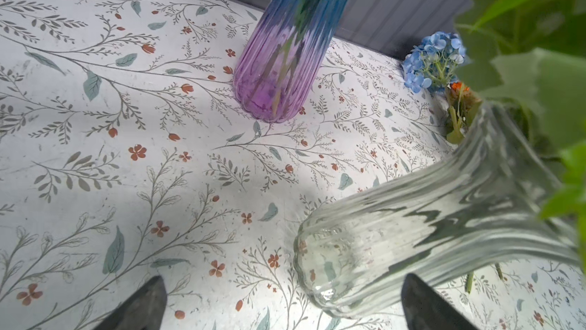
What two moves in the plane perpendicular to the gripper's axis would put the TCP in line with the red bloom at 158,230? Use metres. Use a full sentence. Aligning the claw with the red bloom at 158,230 in the tool frame takes 0.112 m to the left and 0.070 m down.
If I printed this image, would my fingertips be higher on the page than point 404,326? Yes.
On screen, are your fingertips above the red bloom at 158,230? No.
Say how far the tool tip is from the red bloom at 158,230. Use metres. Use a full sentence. Right now, the red bloom at 158,230 is 0.168 m from the gripper tips.
